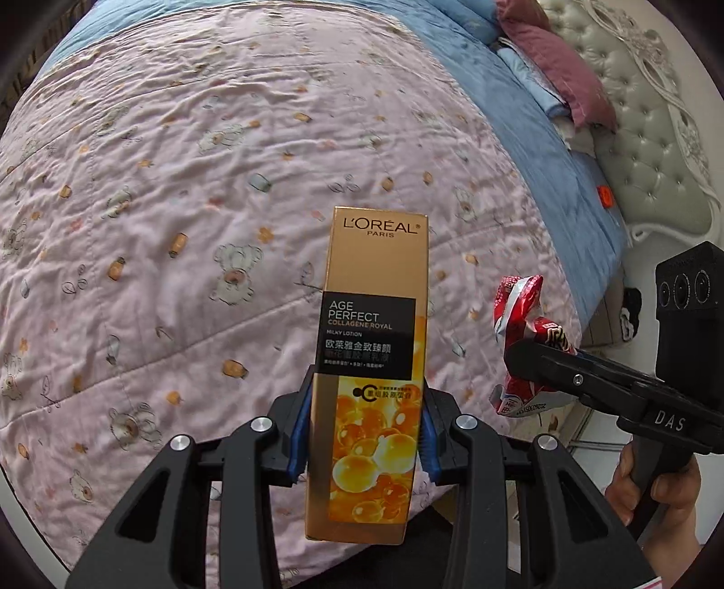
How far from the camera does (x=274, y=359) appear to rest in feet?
0.778

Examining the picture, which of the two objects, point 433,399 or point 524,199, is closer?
point 433,399

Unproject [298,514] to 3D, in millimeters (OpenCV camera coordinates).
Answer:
(-64, 212, 214)

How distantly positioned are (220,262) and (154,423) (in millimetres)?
161

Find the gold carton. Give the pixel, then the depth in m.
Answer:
[376,345], 0.088 m

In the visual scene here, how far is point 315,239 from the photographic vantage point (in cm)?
27.2

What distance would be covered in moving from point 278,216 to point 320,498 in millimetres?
248

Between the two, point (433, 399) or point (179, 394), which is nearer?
point (433, 399)

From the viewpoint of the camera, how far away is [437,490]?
0.280 meters

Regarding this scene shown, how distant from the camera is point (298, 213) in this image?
10.61 inches

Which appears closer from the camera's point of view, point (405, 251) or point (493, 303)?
point (405, 251)

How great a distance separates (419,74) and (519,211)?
0.343 m

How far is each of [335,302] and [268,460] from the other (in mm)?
54

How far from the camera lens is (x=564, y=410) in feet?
4.152

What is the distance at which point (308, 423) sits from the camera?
0.279 ft

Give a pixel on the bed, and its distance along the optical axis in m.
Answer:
[190,190], 0.226 m

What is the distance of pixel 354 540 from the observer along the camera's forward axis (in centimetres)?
7.6

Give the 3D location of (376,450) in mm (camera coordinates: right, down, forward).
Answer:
(4, 48, 82)

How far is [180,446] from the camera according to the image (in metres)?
0.061
